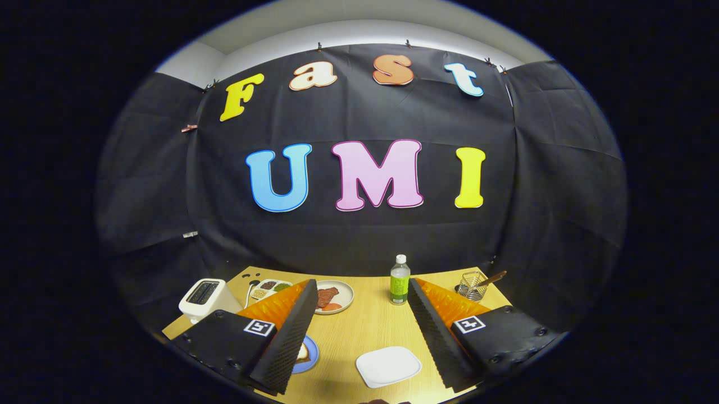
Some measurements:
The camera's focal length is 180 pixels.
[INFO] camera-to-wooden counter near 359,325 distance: 44.3 centimeters
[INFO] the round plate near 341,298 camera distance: 58.3 centimeters
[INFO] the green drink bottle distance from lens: 49.3 centimeters
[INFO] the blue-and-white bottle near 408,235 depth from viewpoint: Not in view
